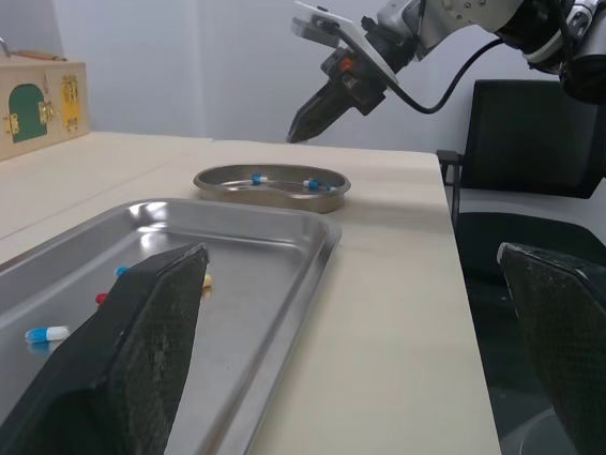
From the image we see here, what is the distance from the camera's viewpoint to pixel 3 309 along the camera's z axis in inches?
10.75

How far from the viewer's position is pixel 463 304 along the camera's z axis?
294 mm

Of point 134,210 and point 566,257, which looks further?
point 134,210

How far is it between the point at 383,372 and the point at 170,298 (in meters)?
0.19

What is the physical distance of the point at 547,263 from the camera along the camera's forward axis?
3.14 inches

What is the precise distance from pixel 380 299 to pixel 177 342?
24.2 cm

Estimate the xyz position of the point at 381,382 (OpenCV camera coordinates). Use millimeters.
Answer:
(43, 85, 230)

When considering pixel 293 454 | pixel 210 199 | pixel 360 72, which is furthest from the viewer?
pixel 210 199

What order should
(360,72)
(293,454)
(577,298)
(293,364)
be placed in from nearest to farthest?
(577,298) → (293,454) → (293,364) → (360,72)

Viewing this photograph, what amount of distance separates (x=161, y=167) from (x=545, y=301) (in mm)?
581

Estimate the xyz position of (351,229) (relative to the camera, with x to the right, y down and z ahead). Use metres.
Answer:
(0.048, 0.002, 0.414)

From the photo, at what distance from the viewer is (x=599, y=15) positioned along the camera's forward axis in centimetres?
33.8

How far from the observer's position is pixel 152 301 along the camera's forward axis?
7.1 cm

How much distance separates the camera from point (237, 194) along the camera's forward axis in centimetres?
42.9

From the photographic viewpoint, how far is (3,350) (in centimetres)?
24.6

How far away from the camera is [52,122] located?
0.68 m

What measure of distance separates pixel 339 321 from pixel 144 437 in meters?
0.23

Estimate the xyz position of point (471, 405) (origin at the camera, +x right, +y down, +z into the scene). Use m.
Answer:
(0.086, 0.090, 0.211)

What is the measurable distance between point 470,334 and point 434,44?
25.7cm

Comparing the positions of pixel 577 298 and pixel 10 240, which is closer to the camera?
pixel 577 298

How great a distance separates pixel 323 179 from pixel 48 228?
0.947 feet

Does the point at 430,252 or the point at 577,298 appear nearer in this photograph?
the point at 577,298

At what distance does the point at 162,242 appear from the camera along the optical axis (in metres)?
0.37
